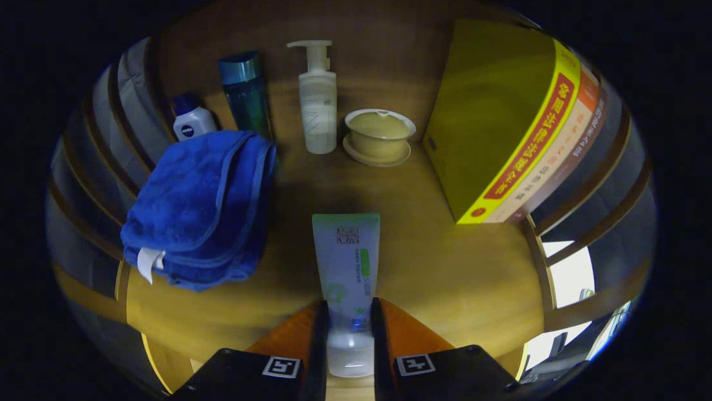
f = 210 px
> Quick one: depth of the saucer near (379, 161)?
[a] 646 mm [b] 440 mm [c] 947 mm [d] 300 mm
[d] 300 mm
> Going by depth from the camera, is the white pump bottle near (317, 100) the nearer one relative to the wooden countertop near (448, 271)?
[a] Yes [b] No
[b] No
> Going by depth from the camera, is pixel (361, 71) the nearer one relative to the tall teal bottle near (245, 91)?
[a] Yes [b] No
[b] No
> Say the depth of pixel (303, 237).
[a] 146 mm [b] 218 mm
[b] 218 mm
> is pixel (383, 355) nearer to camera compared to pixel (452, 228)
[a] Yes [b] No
[a] Yes
